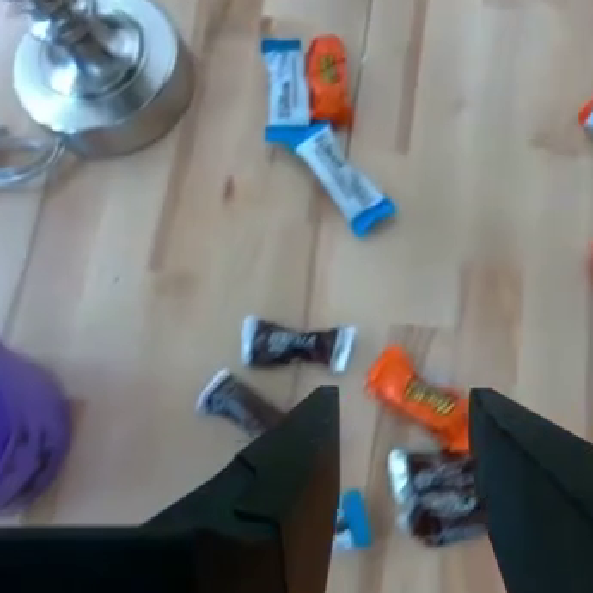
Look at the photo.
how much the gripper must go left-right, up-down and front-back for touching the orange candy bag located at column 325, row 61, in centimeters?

left: 3.4 cm / up: 9.2 cm / forward: 35.5 cm

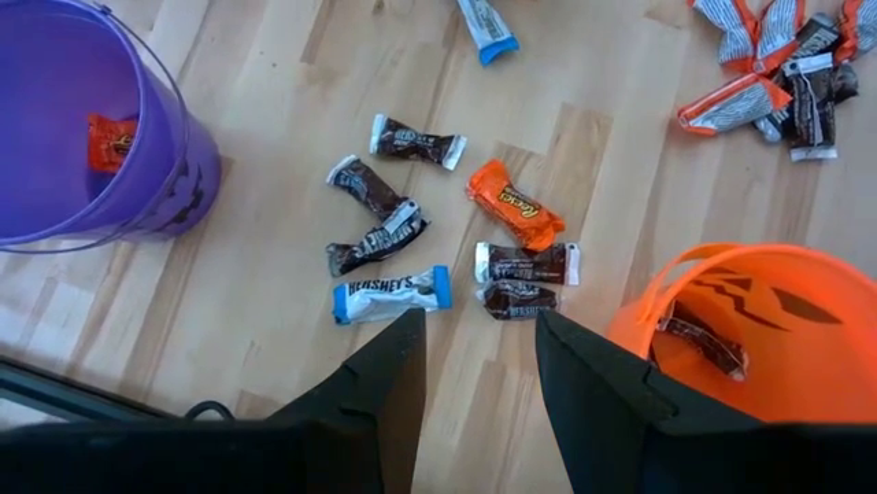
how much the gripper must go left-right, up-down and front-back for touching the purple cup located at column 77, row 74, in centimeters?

left: 27.2 cm / up: 6.7 cm / forward: 24.1 cm

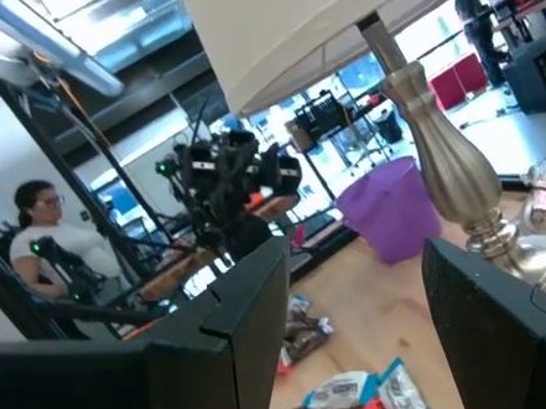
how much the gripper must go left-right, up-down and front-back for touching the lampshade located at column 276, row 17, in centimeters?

left: 4.0 cm / up: 6.7 cm / forward: 14.6 cm

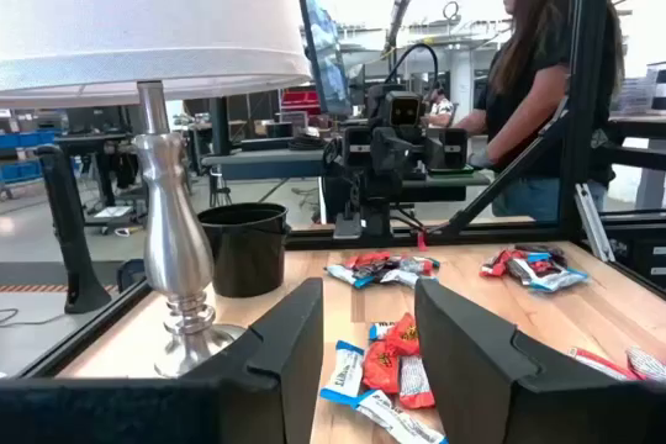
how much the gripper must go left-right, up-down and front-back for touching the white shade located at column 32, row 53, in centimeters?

left: 16.2 cm / up: 6.9 cm / forward: 11.9 cm

